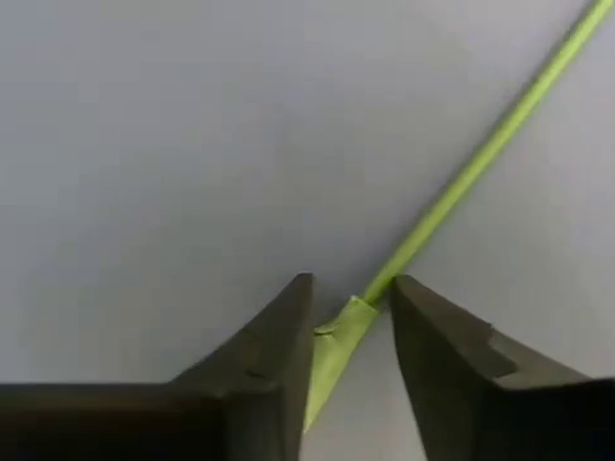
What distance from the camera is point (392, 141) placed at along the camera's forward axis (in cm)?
10.1

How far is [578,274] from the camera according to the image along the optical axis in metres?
0.103

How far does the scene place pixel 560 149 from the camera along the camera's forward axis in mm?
101

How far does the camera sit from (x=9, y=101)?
0.332 feet

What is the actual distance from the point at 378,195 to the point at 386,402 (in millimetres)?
52

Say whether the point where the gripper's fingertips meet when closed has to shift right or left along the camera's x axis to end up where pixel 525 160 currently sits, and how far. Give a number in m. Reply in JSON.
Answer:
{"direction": "right", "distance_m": 0.040}

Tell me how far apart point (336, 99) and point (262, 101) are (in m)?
0.018

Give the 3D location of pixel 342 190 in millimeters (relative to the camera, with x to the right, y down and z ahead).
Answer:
(9, -10, 102)

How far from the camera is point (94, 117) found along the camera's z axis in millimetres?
101

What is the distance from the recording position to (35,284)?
10.4cm

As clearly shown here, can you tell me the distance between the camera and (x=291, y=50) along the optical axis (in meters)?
0.100

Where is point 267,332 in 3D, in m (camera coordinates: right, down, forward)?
(-0.007, 0.018, 0.074)

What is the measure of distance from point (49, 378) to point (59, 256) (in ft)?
0.102

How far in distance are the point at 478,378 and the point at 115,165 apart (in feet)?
0.300

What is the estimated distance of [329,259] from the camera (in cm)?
10.3

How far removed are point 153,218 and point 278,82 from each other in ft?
0.148

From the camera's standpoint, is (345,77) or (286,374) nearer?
(286,374)

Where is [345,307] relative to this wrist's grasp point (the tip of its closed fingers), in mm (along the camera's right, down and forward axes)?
(-5, 2, -6)

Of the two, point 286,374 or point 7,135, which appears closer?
point 286,374

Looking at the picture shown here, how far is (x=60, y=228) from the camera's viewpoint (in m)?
0.103

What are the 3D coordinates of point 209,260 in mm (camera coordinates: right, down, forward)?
(-24, 7, 104)

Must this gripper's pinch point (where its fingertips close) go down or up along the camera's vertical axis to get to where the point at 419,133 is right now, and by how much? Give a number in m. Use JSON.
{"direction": "up", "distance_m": 0.041}

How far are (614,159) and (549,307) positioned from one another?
0.041 metres

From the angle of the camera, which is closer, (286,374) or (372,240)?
(286,374)

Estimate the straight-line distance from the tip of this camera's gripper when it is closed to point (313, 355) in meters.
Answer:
0.019
